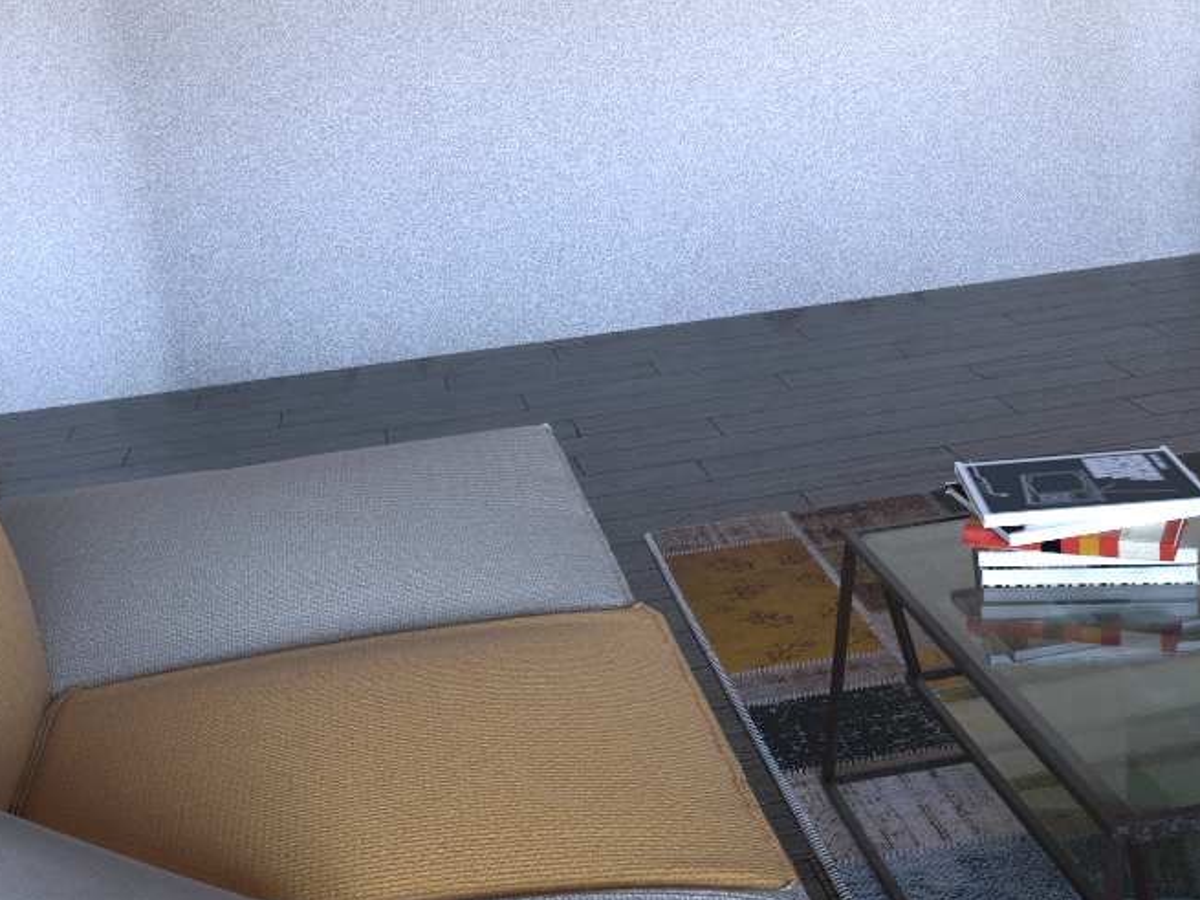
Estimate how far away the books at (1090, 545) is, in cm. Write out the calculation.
Endpoints: (962, 537), (1182, 540)
Physical span ≈ 26.7 cm
Span in the image = sqrt((1182 - 962)^2 + (540 - 537)^2) = 220 px
Focal length ≈ 1620 px
Distance from the camera = focal length * physical span / span in the image = 1620 * 26.7 / 220 = 196.6 cm
